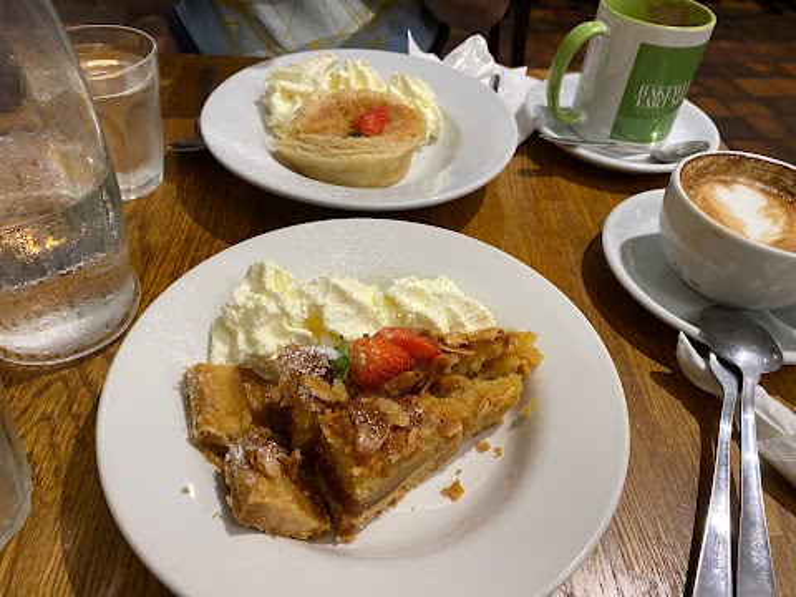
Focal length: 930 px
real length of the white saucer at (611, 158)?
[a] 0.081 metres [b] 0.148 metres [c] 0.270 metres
[b] 0.148 metres
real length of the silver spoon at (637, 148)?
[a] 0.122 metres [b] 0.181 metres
[a] 0.122 metres
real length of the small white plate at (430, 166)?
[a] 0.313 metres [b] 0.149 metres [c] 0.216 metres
[c] 0.216 metres
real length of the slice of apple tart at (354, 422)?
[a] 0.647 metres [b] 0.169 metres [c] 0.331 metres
[b] 0.169 metres
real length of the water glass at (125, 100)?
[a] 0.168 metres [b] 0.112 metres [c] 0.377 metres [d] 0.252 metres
[b] 0.112 metres
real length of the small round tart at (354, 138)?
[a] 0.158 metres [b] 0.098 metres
[b] 0.098 metres
